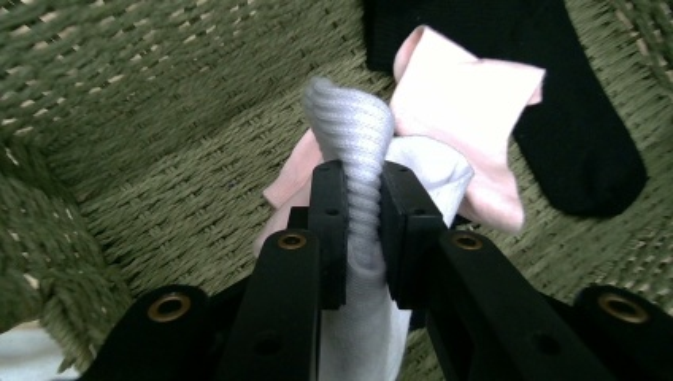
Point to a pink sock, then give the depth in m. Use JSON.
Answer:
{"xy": [478, 103], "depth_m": 0.205}

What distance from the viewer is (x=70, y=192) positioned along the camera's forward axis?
182mm

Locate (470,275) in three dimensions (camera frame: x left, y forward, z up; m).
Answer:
(-0.026, 0.065, -0.016)

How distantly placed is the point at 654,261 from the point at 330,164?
224mm

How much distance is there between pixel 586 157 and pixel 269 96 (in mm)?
214

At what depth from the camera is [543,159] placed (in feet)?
0.743

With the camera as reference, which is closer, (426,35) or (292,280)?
(292,280)

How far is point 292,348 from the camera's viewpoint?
0.163 ft

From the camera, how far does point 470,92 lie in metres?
0.204

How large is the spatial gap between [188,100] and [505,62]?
0.192 meters

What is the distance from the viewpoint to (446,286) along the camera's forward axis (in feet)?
0.233

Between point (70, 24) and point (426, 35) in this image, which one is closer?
point (70, 24)

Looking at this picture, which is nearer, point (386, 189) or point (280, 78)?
point (386, 189)

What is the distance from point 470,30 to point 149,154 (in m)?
0.210

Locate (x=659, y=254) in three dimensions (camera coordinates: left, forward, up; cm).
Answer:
(-20.1, 21.1, -4.0)

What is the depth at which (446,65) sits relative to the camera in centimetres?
20.3

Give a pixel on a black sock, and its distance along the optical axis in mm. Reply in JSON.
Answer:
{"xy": [580, 143], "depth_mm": 231}

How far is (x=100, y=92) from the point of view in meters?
0.172

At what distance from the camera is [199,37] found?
18.2 centimetres
